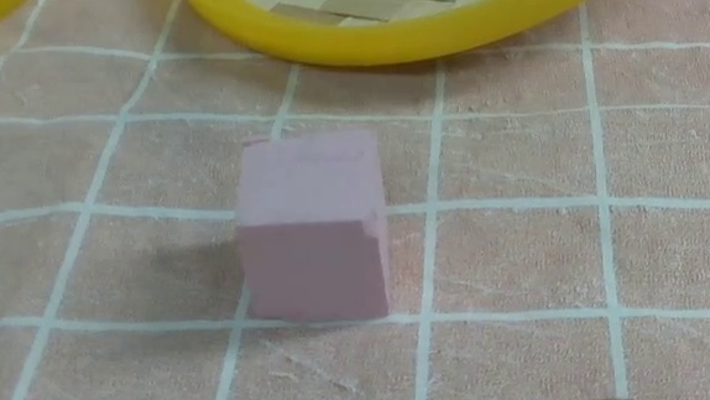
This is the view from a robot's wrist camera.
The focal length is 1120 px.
Could you estimate how far pixel <452, 217> is from the camera (inches)? Round it. Leave out the unit.
12

Could you estimate how far pixel <5, 269> is from the camera (inches)? Round it. Leave out the unit.
13

Could you estimate how far pixel <188, 187> is from the camera (inches)? Round it. Leave out the unit.
13

